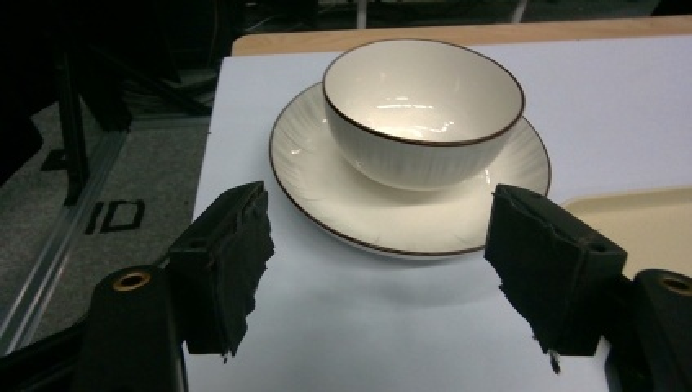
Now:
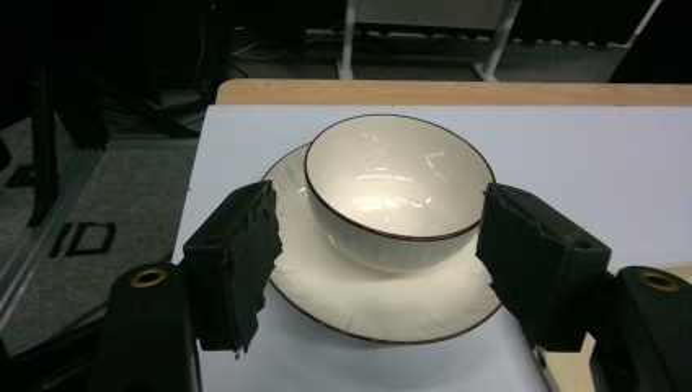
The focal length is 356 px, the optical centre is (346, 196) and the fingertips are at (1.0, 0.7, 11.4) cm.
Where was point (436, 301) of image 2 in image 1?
[462, 222]
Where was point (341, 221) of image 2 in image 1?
[363, 132]
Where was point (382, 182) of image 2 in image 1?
[403, 110]
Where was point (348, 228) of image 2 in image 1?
[370, 139]
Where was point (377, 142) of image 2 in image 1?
[398, 70]
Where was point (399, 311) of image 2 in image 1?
[425, 232]
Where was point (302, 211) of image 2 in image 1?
[323, 143]
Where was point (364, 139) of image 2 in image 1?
[384, 68]
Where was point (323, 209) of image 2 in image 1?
[344, 124]
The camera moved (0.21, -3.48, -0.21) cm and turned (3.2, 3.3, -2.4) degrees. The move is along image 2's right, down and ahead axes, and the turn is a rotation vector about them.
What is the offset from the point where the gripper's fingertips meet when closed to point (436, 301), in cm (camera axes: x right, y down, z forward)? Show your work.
Same point in image 1: (462, 222)
Lens distortion: small
With the camera's turn undone = (462, 222) rotated by (-3.2, -3.3, 2.4) degrees = (439, 246)
Shift in y = 246 − 301 = -55 px
Pixels from centre = 246 − 196 = 50 px
Depth = (focal length × move down − pixels from centre × move ahead) ÷ shift = (356 × (-3.48) − 50 × (-0.21)) ÷ (-55) = (-1238.88 − (-10.5)) ÷ (-55) = -1228.38 ÷ (-55) = 22.3 cm
Right of the camera = (x − centre x) × depth ÷ focal length = (436 − 346) × 22.3 ÷ 356 = 5.6 cm
Down from the camera = (y − centre y) × depth ÷ focal length = (301 − 196) × 22.3 ÷ 356 = 6.6 cm
From the fingertips = (right, down, depth) − fingertips = (5.6, 6.6, 22.3) − (1.0, 0.7, 11.4) = (4.6, 5.9, 10.9) cm
Would the fingertips close on that exact spot? no
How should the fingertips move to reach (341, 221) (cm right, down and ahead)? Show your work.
Same point in image 1: (363, 132)
Lens distortion: small
With the camera's turn undone = (363, 132) rotated by (-3.2, -3.3, 2.4) degrees = (345, 153)
Shift in y = 153 − 221 = -68 px
Pixels from centre = 153 − 196 = -43 px
Depth = (focal length × move down − pixels from centre × move ahead) ÷ shift = (356 × (-3.48) − (-43) × (-0.21)) ÷ (-68) = (-1238.88 − 9.03) ÷ (-68) = -1247.91 ÷ (-68) = 18.4 cm
Right of the camera = (x − centre x) × depth ÷ focal length = (341 − 346) × 18.4 ÷ 356 = -0.3 cm
Down from the camera = (y − centre y) × depth ÷ focal length = (221 − 196) × 18.4 ÷ 356 = 1.3 cm
From the fingertips = (right, down, depth) − fingertips = (-0.3, 1.3, 18.4) − (1.0, 0.7, 11.4) = (-1.3, 0.6, 7.0) cm
Would the fingertips close on that exact spot? no
